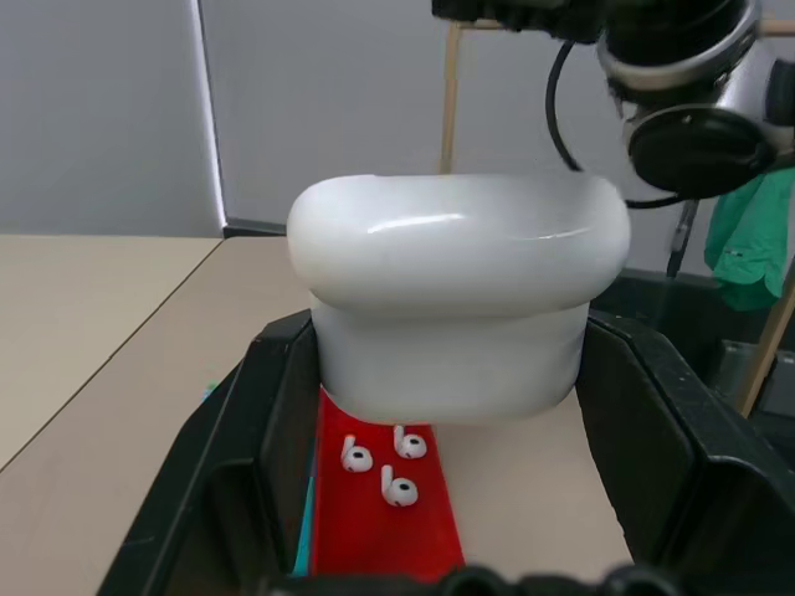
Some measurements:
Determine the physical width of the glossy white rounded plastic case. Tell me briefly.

The glossy white rounded plastic case measures 0.047 metres across.

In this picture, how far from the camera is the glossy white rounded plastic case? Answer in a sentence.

The camera's distance to the glossy white rounded plastic case comes out to 0.072 metres.

